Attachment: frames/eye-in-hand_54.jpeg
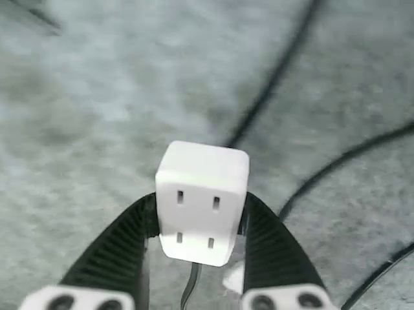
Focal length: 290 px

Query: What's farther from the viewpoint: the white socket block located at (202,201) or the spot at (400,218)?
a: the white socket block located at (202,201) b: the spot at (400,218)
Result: b
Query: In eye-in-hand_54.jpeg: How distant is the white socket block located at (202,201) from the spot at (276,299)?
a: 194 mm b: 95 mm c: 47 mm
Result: c
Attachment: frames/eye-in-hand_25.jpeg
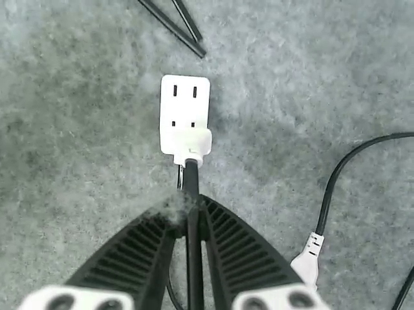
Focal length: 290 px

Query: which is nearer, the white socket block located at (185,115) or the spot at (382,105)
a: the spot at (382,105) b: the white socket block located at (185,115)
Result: b
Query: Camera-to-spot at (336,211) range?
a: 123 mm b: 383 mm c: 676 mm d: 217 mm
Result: d
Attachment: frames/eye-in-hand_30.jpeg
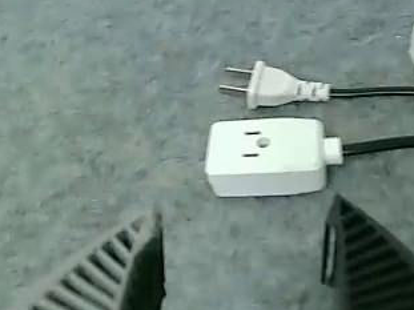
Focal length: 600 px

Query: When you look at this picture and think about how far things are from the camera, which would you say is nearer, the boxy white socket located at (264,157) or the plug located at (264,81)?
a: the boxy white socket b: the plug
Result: a
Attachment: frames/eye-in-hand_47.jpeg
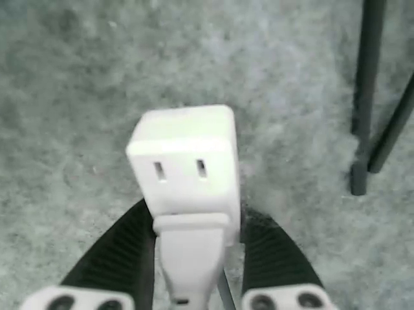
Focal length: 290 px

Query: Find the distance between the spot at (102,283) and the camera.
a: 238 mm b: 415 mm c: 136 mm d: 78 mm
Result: d
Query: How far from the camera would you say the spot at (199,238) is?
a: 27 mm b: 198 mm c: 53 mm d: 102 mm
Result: d
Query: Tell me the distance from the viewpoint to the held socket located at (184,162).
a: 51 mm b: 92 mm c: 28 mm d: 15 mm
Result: b
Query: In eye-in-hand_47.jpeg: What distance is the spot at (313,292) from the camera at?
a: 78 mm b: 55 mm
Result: a
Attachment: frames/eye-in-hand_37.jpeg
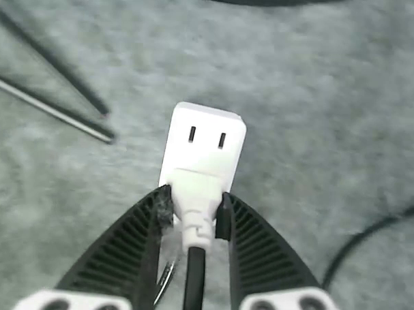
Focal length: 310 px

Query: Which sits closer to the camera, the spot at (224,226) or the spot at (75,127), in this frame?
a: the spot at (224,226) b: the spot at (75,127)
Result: a
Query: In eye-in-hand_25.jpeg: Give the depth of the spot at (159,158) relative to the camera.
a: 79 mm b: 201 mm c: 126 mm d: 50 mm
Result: b
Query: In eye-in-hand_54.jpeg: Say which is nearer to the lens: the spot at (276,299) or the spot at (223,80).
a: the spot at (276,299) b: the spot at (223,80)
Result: a
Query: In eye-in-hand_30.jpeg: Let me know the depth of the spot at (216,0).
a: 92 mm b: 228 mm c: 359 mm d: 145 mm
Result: c
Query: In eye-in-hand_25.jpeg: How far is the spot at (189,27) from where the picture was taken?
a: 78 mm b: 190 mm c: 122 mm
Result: b
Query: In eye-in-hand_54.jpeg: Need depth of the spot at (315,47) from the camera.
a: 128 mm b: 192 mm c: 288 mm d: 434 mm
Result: a
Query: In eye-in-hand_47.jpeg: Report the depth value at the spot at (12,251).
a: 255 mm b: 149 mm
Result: b
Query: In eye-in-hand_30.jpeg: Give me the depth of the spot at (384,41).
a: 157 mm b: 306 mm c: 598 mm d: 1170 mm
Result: b
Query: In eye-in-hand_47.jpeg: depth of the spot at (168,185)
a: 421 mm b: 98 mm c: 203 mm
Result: b
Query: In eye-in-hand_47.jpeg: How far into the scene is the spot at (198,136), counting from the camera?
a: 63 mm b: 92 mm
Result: b
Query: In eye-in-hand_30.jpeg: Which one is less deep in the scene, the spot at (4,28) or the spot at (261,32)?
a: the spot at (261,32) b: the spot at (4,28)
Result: a
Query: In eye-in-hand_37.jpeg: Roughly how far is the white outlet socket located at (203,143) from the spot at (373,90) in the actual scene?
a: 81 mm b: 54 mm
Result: a
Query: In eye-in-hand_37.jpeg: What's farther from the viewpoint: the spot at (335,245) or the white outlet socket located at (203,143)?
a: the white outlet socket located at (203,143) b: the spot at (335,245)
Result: b
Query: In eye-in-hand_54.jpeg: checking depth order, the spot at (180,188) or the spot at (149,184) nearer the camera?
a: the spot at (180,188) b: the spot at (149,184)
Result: a
